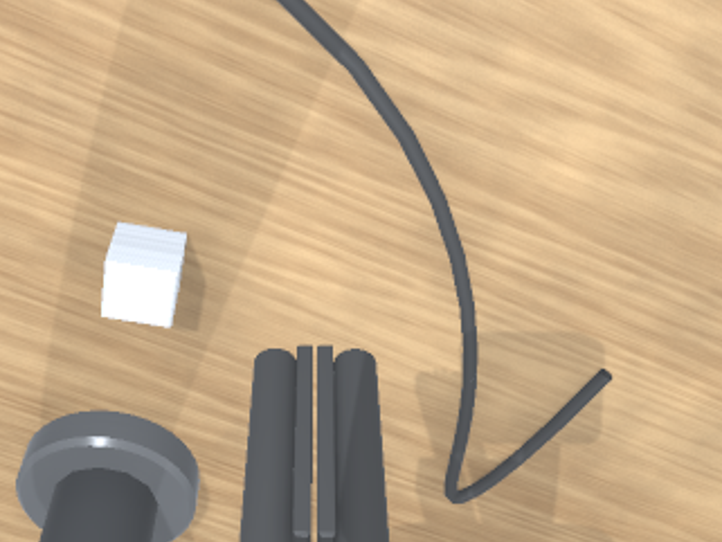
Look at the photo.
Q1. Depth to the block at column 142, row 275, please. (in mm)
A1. Roughly 350 mm from the viewpoint.

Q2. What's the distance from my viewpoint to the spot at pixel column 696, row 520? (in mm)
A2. About 494 mm from the camera.

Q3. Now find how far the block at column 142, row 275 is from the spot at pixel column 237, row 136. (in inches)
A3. Somewhere around 2.6 in.

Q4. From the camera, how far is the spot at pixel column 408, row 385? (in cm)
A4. It's roughly 43.0 cm from the lens.

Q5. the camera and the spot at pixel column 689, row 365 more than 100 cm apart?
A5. No.

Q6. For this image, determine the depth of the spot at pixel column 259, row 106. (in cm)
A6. The depth is 34.1 cm.

